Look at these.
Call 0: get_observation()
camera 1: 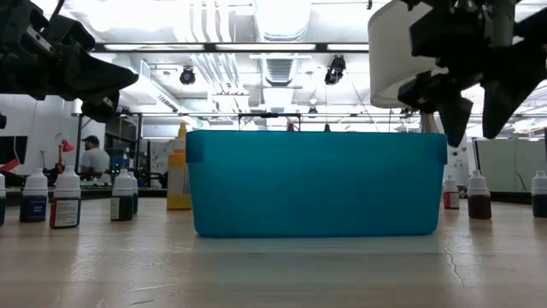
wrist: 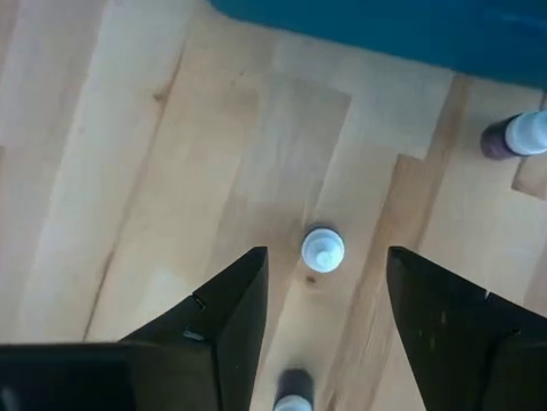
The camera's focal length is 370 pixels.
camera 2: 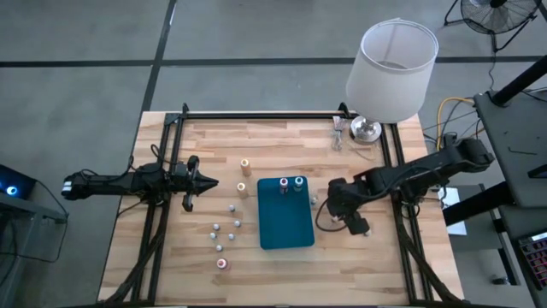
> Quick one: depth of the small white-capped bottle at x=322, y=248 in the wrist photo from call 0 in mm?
143 millimetres
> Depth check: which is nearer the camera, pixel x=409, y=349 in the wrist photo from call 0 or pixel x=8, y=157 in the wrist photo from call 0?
Pixel x=409, y=349 in the wrist photo from call 0
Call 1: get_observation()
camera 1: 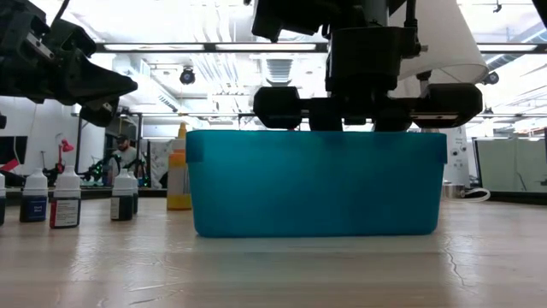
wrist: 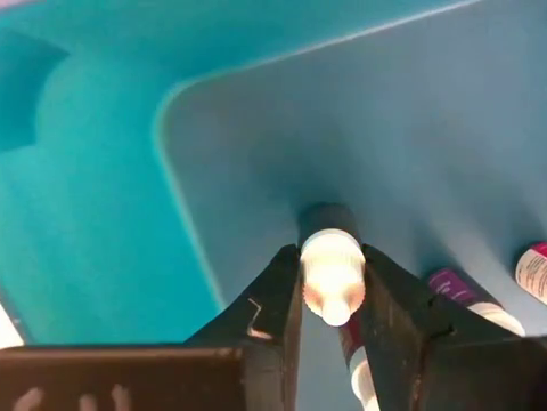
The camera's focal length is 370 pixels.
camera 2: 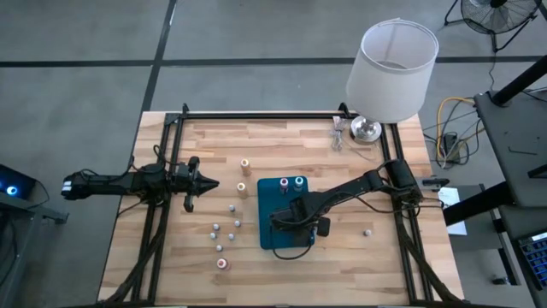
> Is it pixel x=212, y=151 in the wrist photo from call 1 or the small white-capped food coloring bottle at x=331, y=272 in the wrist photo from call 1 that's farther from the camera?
Pixel x=212, y=151 in the wrist photo from call 1
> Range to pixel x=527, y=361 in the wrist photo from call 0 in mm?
51 millimetres
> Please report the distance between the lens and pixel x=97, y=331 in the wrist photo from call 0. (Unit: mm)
202 millimetres
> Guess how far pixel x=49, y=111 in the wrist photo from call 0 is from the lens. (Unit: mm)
200 millimetres
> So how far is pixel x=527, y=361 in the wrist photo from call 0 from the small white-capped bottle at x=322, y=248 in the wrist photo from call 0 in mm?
94 millimetres
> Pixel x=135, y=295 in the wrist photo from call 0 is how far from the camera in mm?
198 millimetres
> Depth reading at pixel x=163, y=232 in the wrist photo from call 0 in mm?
195 millimetres
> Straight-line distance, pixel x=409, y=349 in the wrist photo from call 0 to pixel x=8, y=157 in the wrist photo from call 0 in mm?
215 millimetres
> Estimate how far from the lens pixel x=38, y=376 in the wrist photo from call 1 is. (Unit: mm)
35 millimetres
